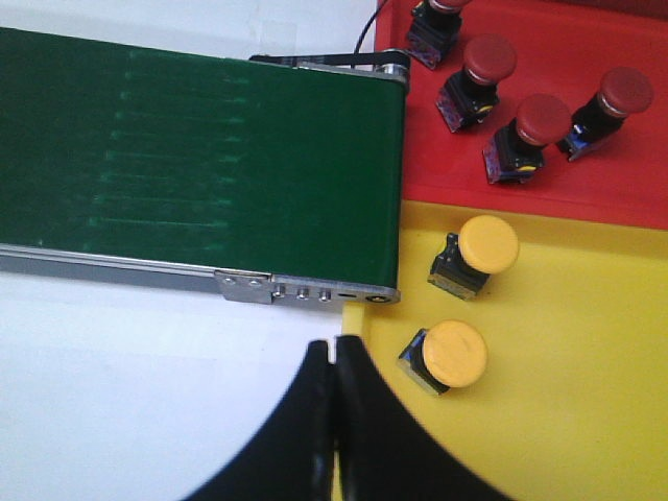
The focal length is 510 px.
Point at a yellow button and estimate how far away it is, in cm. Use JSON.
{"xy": [487, 240], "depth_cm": 31.9}
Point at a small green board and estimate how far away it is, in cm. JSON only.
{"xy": [172, 162], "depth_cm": 32.4}
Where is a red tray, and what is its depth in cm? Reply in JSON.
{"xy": [567, 44], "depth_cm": 47.5}
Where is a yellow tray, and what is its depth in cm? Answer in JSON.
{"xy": [562, 422], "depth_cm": 36.0}
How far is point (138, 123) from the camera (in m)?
0.330
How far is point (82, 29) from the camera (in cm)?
43.2
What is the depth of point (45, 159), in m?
0.316
